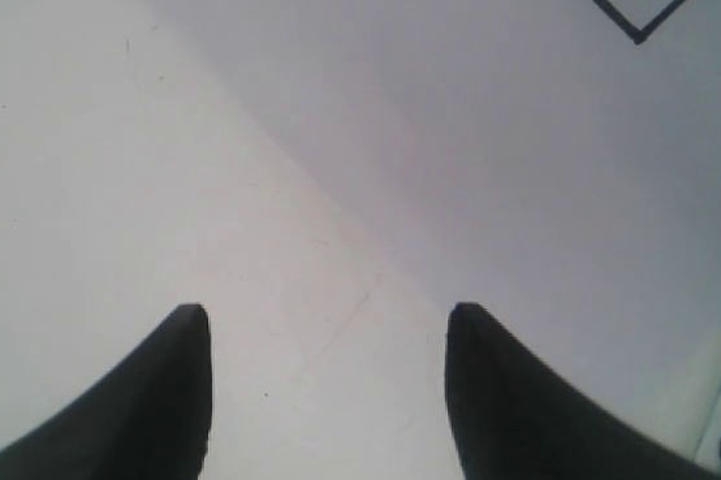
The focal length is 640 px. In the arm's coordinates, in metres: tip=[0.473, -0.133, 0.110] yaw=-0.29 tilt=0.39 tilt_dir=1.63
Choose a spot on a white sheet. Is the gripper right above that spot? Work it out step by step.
White sheet: at (492, 156)
Going straight down, the gripper lands at: (360, 282)
Gap right in the picture ≈ 0.040 m
Gap up in the picture ≈ 0.039 m
Picture right, in the arm's axes = (cos(yaw), sin(yaw)) = (cos(-0.29), sin(-0.29)) = (0.958, -0.286)
Picture up, in the arm's axes = (-sin(yaw), cos(yaw)) = (0.286, 0.958)
Move = gap right · picture right + gap up · picture up = 0.040 · (0.958, -0.286) + 0.039 · (0.286, 0.958) = (0.049, 0.026) m
New position = tip + move = (0.473, -0.133) + (0.049, 0.026) = (0.522, -0.107) m
Length of the move = √(0.049² + 0.026²) = 0.055 m
Lined up (within 0.02 m)? 0.055 ≥ 0.02, so no
